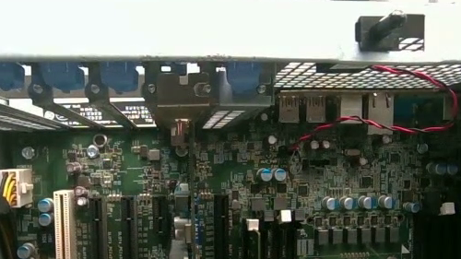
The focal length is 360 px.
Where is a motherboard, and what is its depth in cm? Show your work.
Location: (246, 219)
Edges: (19, 226), (413, 224)
Size in the image = √((413 − 19)² + (226 − 224)²) = 394 px
True size ≈ 27.3 cm
Depth = focal length × true size ÷ size in the image = 360 × 27.3 ÷ 394 = 24.9 cm
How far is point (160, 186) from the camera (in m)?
0.245
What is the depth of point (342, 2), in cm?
9.5
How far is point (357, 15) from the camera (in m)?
0.096
